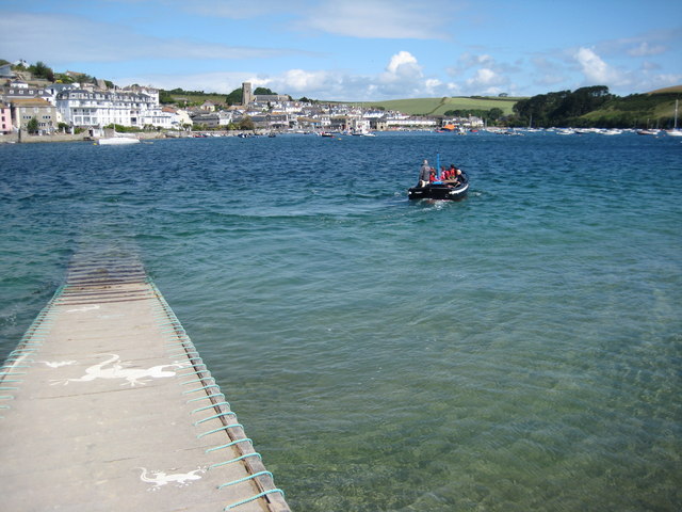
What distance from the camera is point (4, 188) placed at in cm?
4200

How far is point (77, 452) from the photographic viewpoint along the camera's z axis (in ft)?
19.8

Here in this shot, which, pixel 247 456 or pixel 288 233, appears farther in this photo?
pixel 288 233

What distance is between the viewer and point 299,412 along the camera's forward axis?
28.1 feet

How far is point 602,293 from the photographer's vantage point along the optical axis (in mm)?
14336

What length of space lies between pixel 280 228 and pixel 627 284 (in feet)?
48.3

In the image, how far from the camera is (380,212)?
2970 centimetres

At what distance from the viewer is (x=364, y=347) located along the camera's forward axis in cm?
1109

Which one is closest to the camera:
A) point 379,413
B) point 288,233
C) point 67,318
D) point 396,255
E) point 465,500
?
point 465,500

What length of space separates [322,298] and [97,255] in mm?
8904

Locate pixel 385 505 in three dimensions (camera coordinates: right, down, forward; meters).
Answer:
(0.53, 2.98, 6.50)

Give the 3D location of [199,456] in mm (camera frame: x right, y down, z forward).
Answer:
(-1559, 2207, 5988)

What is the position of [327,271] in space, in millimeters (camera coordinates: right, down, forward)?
(-421, 489, 17156)

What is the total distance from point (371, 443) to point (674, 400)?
5.15 m

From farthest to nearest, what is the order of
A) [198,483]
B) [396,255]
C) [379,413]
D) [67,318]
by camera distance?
[396,255] → [67,318] → [379,413] → [198,483]

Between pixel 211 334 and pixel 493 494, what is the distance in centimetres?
705

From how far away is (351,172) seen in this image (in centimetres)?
5712

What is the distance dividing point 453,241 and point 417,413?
14.1 metres

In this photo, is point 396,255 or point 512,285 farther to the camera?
point 396,255

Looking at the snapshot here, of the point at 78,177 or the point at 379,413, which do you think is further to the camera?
the point at 78,177

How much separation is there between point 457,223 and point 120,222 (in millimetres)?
16493

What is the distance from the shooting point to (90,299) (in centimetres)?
1247

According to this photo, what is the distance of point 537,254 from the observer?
19.3m
